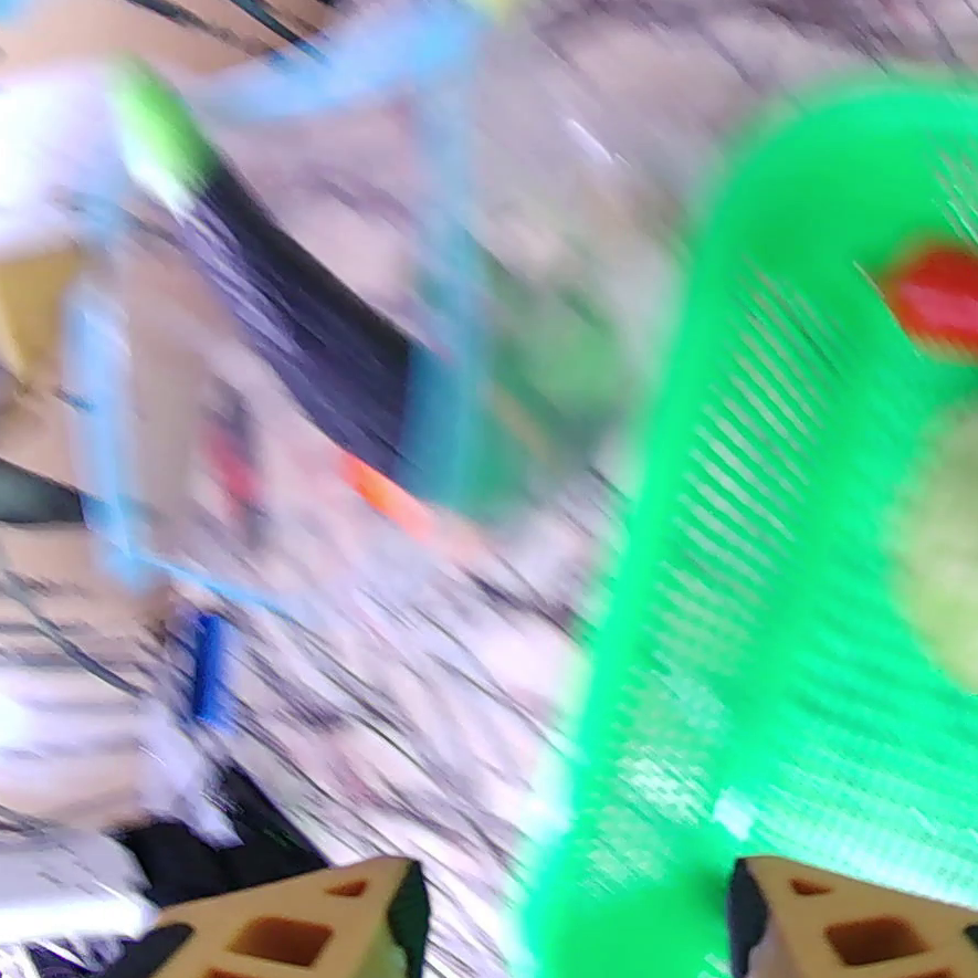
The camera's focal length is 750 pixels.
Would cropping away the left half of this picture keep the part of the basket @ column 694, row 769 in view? yes
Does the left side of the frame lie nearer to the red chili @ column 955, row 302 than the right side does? no
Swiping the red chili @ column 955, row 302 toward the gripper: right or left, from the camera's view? left
